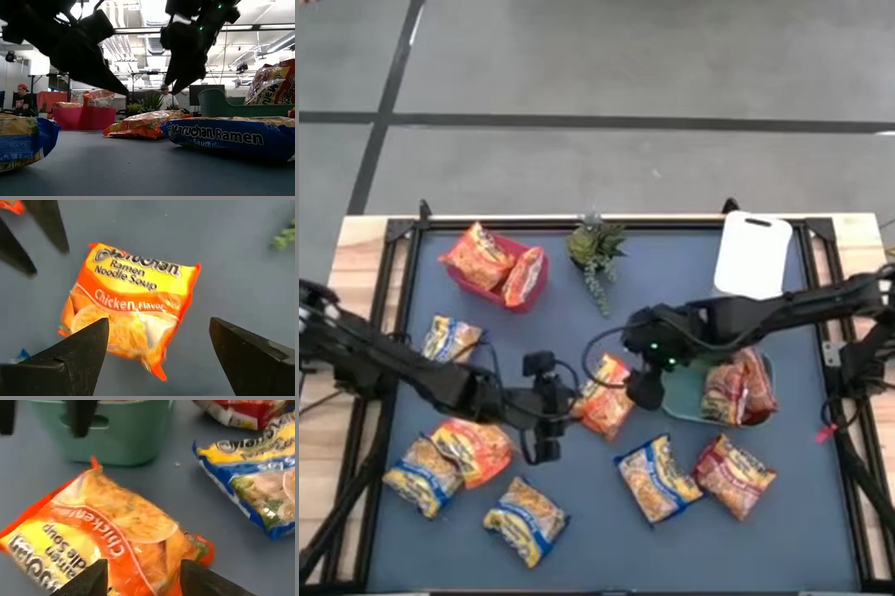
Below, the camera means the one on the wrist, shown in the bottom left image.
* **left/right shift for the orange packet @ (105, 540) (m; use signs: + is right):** -0.022
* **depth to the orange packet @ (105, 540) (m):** 0.160
